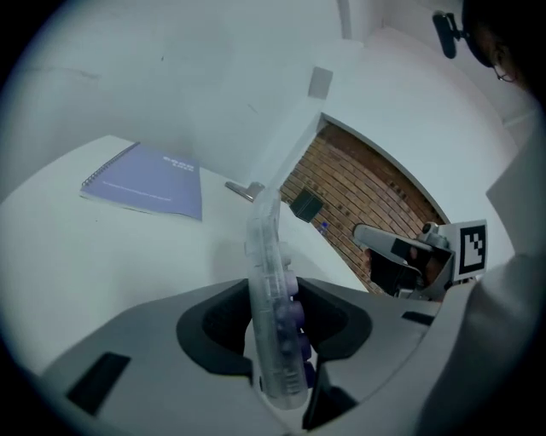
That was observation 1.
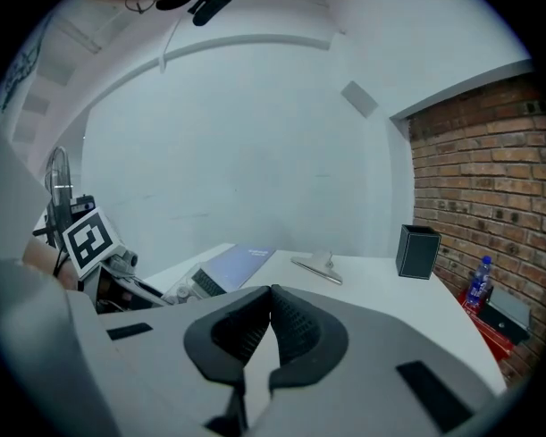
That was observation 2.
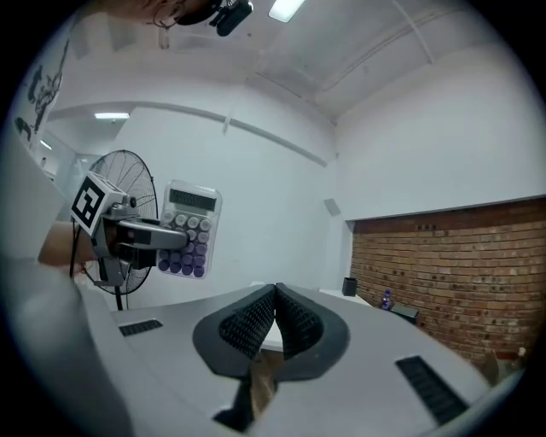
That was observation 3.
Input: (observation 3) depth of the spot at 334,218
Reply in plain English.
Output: Somewhere near 167.5 cm.
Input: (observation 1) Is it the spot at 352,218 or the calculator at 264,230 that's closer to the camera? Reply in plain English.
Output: I'd say the calculator at 264,230.
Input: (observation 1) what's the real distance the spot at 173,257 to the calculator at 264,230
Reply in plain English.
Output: The distance is about 12.9 cm.
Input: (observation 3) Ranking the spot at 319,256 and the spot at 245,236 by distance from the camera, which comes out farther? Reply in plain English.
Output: I'd go with the spot at 319,256.
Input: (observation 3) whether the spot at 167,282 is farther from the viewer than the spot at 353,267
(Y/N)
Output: N
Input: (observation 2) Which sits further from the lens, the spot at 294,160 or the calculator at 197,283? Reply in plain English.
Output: the spot at 294,160
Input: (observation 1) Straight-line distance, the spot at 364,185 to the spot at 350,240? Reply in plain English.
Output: approx 52.8 cm
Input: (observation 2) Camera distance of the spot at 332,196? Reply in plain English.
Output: Close to 83.1 cm.
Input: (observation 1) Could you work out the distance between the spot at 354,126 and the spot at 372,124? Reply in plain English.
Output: I get 16.4 cm.
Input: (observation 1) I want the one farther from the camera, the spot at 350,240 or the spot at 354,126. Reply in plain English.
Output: I'd go with the spot at 350,240.
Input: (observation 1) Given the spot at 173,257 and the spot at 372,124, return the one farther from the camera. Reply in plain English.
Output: The more distant is the spot at 372,124.
